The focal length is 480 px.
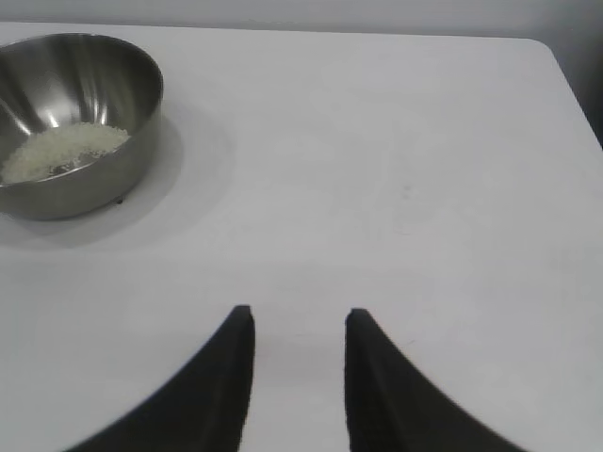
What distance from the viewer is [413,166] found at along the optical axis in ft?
1.545

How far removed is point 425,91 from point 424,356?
12.61 inches

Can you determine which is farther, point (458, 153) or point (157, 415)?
point (458, 153)

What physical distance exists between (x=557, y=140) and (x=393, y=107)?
0.552ft

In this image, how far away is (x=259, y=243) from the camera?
1.347 feet

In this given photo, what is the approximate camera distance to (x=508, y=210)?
43.3 cm

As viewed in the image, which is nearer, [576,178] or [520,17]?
[576,178]

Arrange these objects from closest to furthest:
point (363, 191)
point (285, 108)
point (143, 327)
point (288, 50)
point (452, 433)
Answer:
point (452, 433)
point (143, 327)
point (363, 191)
point (285, 108)
point (288, 50)

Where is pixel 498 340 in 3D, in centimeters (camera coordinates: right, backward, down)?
(14.1, -35.3, 9.1)

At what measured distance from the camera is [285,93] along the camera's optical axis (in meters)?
0.551

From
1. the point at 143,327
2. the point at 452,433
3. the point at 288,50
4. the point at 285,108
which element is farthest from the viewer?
the point at 288,50

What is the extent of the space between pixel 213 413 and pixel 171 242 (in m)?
0.352

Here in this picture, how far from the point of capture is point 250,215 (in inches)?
17.00

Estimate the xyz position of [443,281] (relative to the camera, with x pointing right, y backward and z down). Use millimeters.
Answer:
(110, -386, 52)

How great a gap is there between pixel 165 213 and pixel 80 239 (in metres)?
0.072

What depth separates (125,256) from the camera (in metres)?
0.403

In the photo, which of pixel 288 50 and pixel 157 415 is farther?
pixel 288 50

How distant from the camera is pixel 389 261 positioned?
1.307 ft

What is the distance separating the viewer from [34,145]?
18.73 inches

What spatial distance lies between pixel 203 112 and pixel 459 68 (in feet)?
1.002

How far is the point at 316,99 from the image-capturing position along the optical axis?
1.783ft

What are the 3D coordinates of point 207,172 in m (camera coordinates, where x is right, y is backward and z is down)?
(-0.094, -0.467, -0.041)

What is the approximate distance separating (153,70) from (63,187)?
0.142 metres
